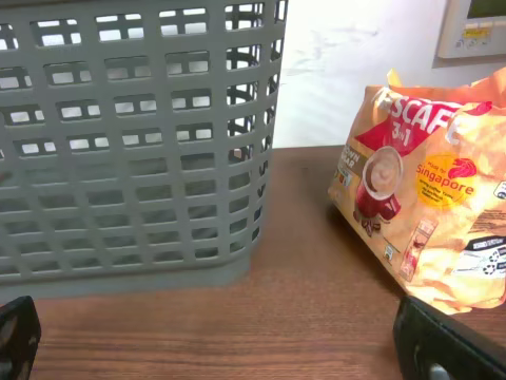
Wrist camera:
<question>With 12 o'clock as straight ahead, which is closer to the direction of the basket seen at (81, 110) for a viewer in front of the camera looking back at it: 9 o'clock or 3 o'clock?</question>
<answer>3 o'clock.</answer>
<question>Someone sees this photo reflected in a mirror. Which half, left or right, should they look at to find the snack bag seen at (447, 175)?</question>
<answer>Left.</answer>
